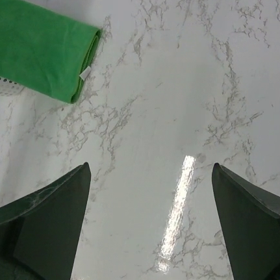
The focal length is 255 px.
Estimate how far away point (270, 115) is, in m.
0.31
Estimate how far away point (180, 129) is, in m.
0.36
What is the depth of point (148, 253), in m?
0.36
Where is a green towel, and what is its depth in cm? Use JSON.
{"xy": [18, 41], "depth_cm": 44.1}
